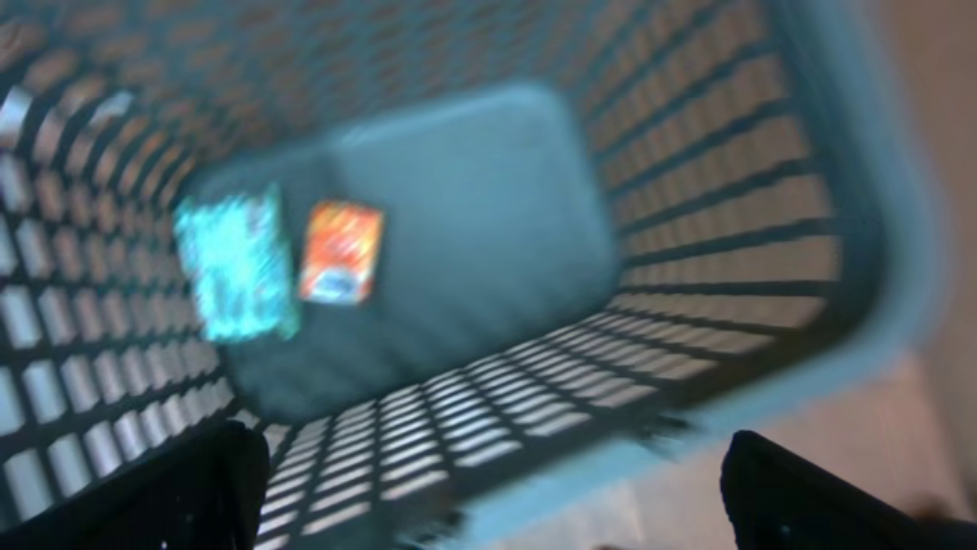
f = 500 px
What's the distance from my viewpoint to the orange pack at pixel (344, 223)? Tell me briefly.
40.5 cm.
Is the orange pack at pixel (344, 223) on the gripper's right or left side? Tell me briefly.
Hmm, left.
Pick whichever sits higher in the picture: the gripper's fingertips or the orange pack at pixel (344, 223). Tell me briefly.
The orange pack at pixel (344, 223) is higher in the picture.
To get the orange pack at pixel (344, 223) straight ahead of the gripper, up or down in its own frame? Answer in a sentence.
It's down.
